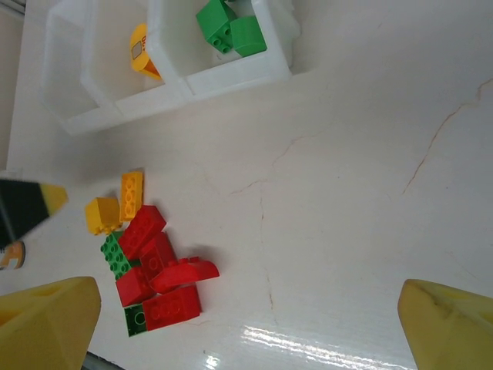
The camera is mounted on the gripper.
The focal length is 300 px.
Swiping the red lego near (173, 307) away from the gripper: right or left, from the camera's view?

Left.

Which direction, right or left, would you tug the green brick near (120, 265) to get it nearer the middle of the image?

Right.

